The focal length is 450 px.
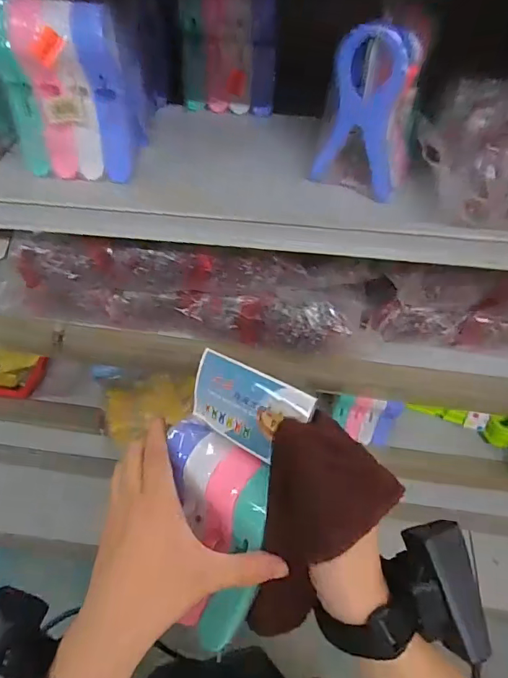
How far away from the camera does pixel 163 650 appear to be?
397mm

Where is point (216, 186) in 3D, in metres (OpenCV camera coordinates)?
(-0.039, -0.160, 0.473)

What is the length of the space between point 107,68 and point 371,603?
41.7 cm

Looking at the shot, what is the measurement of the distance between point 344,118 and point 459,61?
0.821 ft

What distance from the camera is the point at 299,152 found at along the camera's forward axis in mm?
467

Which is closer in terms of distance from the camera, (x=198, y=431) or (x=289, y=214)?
(x=198, y=431)

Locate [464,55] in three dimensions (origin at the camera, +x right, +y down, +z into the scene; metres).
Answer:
(0.234, -0.315, 0.500)

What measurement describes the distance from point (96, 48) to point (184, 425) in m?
0.293

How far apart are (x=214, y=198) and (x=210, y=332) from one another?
17.4 cm

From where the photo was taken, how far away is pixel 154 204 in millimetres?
470

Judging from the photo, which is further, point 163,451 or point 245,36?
point 245,36

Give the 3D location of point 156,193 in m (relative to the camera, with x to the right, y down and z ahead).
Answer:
(-0.101, -0.151, 0.467)

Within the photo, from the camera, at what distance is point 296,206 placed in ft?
1.571

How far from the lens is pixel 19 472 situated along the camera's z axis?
5.572 feet

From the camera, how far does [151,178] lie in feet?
1.514

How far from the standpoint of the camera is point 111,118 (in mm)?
380

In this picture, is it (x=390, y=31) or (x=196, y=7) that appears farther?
(x=196, y=7)

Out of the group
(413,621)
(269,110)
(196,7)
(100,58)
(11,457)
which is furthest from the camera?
(11,457)

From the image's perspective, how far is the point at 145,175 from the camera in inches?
18.10

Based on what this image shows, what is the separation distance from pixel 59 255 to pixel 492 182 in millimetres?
426

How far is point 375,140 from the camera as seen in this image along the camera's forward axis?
36.7 cm

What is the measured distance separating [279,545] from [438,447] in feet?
2.749

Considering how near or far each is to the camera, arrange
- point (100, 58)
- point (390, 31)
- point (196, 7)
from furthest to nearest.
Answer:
point (196, 7), point (100, 58), point (390, 31)
